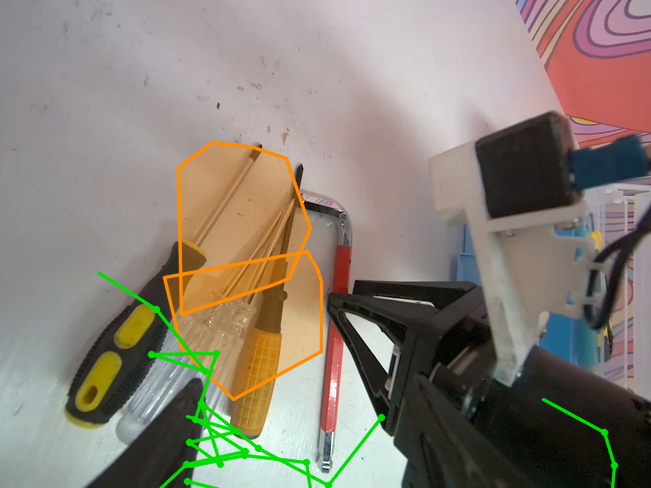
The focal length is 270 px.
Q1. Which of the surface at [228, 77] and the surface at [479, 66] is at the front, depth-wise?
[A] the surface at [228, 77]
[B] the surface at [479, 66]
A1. A

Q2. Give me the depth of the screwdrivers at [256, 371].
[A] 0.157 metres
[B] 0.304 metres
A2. A

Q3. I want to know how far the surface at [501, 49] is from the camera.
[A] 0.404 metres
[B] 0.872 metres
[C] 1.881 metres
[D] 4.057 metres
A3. A

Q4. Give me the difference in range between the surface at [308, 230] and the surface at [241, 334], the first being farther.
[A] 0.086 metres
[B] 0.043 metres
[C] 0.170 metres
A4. B

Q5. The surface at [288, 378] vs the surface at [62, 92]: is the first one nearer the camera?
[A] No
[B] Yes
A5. A

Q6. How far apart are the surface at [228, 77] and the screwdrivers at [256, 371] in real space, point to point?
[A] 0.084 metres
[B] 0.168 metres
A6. B

